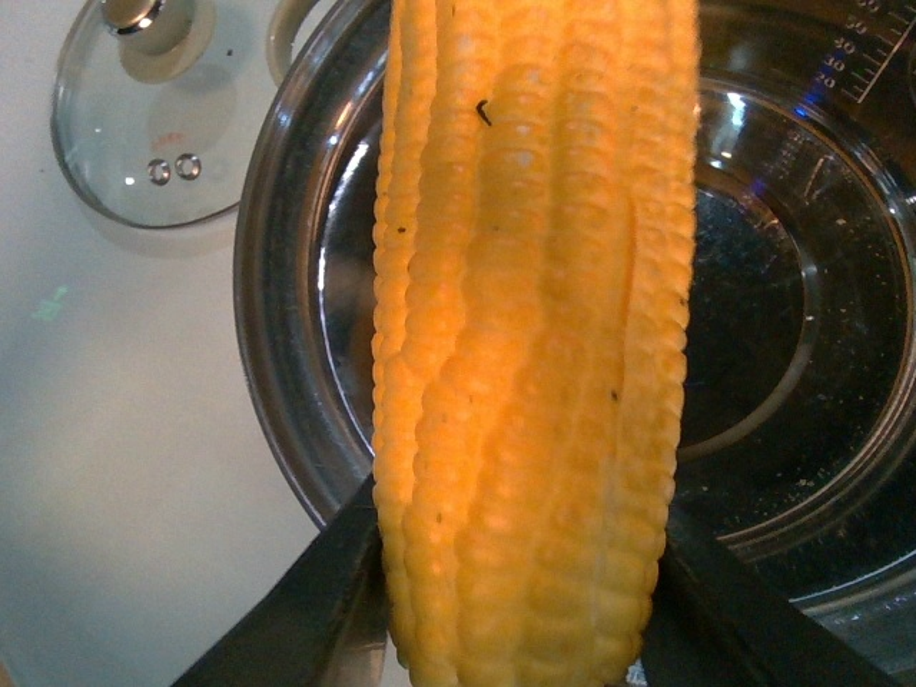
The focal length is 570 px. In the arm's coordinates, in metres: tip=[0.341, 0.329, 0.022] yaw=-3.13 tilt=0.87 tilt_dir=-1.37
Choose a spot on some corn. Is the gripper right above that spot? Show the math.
Corn: pixel (536, 201)
Going straight down, the gripper lands at: (503, 478)
Offset right in the picture ~ 0.009 m
Offset up in the picture ~ 0.030 m
Picture right, in the arm's axes = (cos(yaw), sin(yaw)) = (cos(-3.13), sin(-3.13)) = (-1.000, -0.012)
Picture up, in the arm's axes = (-sin(yaw), cos(yaw)) = (0.012, -1.000)
Move = offset right * picture right + offset up * picture up = 0.009 * (-1.000, -0.012) + 0.030 * (0.012, -1.000) = (-0.009, -0.030) m
Target = tip + move = (0.341, 0.329) + (-0.009, -0.030) = (0.332, 0.299) m
Length of the move = sqrt((-0.009)**2 + (-0.030)**2) = 0.031 m
Lined up (within 0.02 m)? 0.031 >= 0.02, so no
